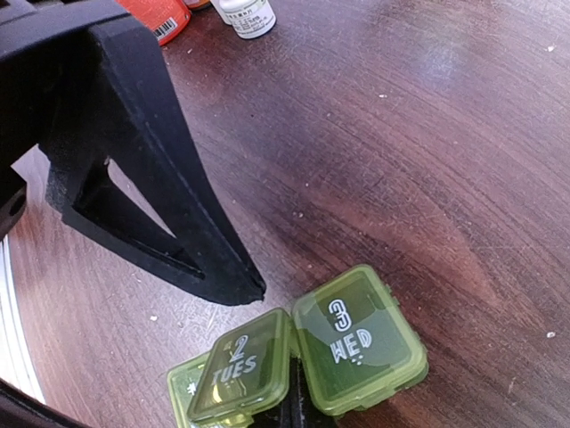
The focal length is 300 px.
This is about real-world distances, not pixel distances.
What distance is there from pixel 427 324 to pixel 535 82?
0.13 metres

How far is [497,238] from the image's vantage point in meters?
0.10

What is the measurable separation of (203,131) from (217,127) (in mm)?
10

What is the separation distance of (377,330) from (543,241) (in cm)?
8.5

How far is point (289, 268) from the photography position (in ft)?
0.41

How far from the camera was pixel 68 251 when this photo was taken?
0.19 m

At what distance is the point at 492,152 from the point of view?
0.11 meters

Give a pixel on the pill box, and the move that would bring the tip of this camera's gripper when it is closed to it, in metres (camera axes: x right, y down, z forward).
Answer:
(356, 342), offset (0.015, -0.023, -0.024)

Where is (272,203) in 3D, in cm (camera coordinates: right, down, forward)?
(-0.8, -0.4, 13.8)

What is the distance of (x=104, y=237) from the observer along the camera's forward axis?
3.24 inches

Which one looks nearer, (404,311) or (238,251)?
(238,251)

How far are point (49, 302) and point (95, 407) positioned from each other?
96 mm

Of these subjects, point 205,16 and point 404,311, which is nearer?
point 404,311

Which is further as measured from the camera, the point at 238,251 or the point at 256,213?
the point at 256,213

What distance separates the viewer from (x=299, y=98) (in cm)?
15.3

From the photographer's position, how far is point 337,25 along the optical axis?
0.16m

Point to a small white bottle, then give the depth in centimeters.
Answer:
[248, 13], 16.5 centimeters

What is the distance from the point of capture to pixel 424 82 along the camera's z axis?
131mm

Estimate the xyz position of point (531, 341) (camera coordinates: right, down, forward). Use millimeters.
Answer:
(91, 49, 81)
